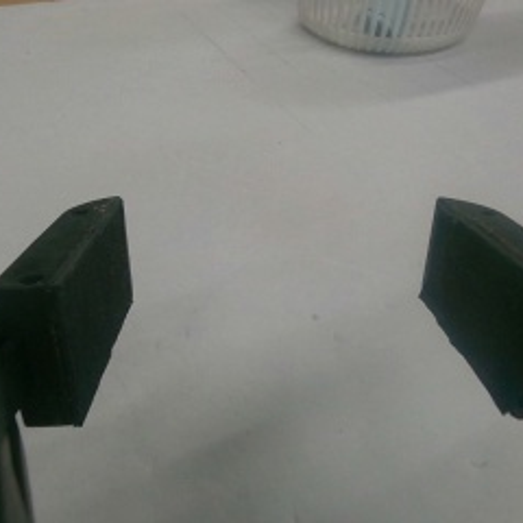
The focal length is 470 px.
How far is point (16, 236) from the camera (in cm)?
17.5
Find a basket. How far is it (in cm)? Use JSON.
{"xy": [375, 27], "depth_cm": 29.0}
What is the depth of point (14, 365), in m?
0.077
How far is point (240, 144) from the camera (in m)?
0.225
